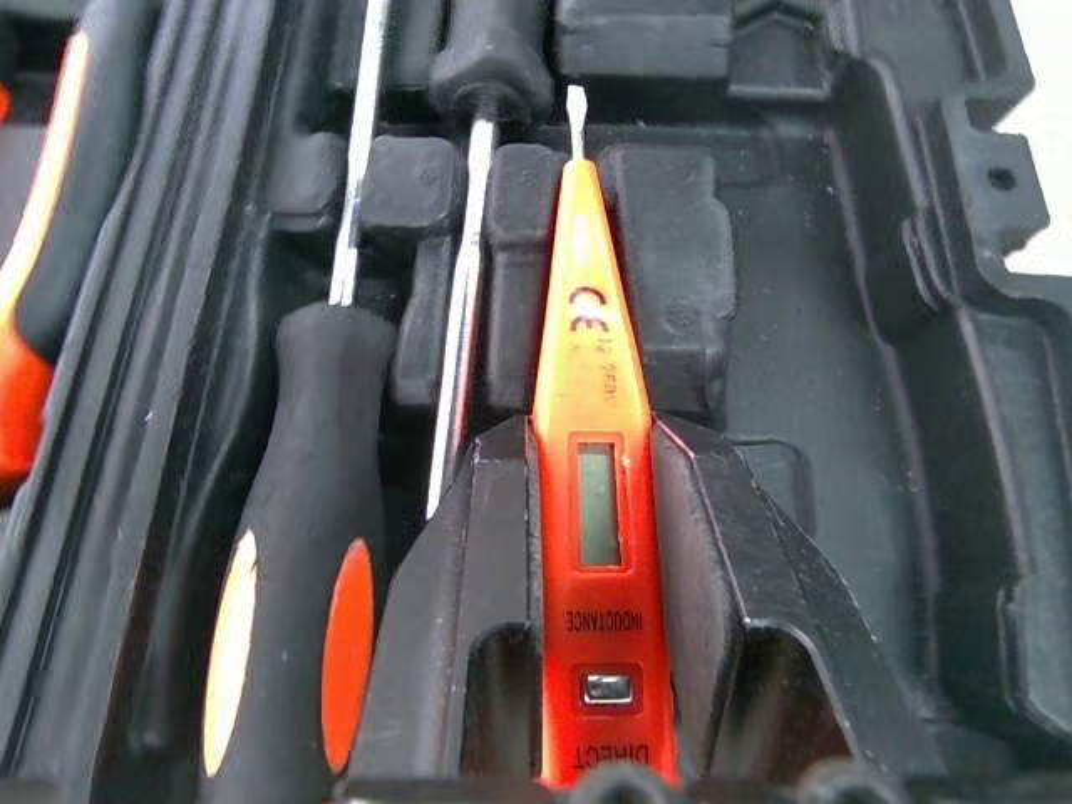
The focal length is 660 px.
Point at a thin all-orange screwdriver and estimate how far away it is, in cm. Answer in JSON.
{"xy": [590, 334], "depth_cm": 9.9}
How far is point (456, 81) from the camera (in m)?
0.126
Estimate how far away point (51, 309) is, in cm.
10.7
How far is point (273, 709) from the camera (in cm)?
8.9
